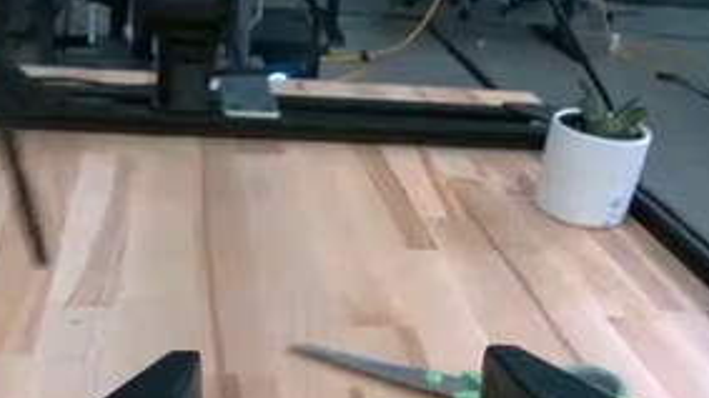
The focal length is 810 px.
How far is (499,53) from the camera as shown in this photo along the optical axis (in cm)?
458.5

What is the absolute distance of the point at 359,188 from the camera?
666mm

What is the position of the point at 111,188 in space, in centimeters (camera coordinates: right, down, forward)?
(-18.6, -0.7, 61.0)

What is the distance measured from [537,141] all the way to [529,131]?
12 millimetres

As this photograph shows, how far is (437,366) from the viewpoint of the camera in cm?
46.1

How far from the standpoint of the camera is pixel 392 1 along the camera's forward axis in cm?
508.7

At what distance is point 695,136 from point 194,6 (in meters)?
3.44

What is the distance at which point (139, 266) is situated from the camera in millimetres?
518

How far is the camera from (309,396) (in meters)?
0.42

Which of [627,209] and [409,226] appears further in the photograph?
[627,209]

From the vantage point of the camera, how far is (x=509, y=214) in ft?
2.17

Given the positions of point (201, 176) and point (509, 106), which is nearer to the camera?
point (201, 176)

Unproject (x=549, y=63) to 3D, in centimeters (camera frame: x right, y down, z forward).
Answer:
(103.2, -71.5, 453.0)

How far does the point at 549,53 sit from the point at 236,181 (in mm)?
4283

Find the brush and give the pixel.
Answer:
(28, 209)

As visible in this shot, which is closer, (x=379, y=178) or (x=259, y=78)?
(x=379, y=178)

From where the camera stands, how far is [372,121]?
30.92 inches

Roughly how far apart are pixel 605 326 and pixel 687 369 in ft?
0.18
